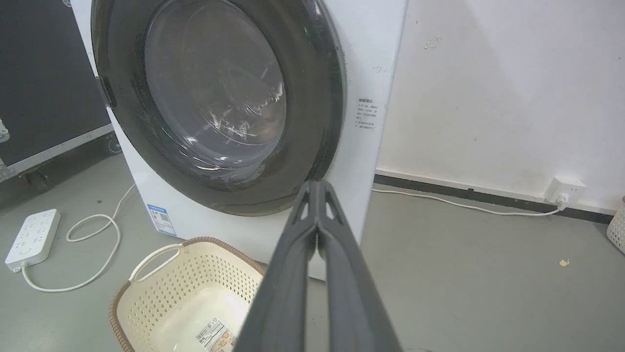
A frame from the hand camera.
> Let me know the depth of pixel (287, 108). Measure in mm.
362 millimeters, roughly.
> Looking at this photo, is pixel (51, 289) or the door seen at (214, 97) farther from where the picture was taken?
Pixel (51, 289) sits farther back.
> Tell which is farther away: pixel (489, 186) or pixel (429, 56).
I think pixel (489, 186).
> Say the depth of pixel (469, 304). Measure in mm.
Around 590 millimeters.
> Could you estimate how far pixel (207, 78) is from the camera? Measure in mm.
Estimated at 461 millimeters.
